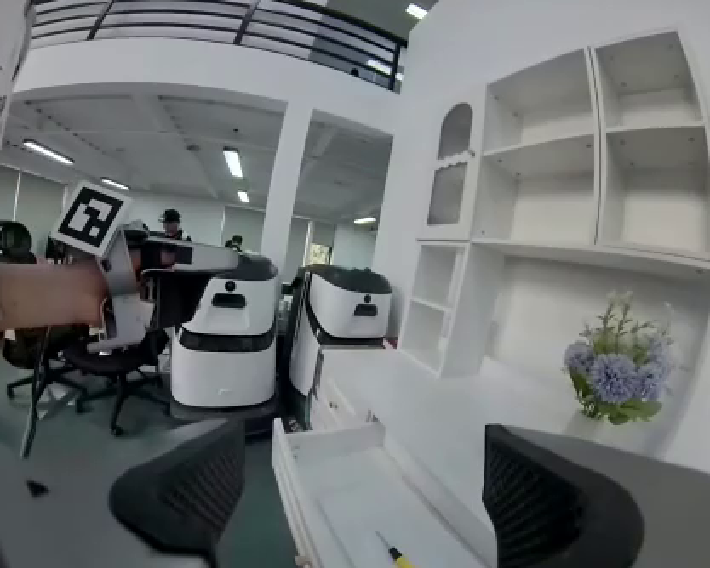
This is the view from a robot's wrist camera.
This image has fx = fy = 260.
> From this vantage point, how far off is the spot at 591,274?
26.8 inches
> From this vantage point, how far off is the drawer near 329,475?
20.0 inches
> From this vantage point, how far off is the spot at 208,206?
205.0 inches
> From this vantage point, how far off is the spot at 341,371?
33.0 inches
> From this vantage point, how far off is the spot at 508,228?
36.7 inches
